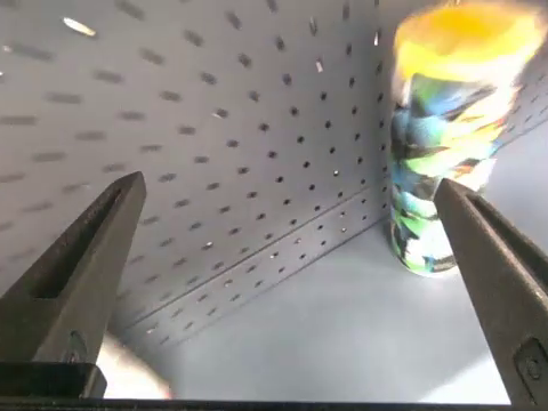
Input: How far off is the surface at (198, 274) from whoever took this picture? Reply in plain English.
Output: I'd say 30.4 cm.
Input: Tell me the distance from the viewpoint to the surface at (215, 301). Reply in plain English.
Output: Estimated at 33.2 cm.
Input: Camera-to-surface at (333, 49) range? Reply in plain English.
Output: Depth: 24.4 cm.
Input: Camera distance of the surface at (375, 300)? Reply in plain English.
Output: Roughly 33.4 cm from the viewpoint.
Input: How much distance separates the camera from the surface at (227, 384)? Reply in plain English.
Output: Depth: 30.4 cm.
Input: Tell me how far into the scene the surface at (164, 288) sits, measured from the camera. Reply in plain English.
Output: Approximately 29.4 cm.
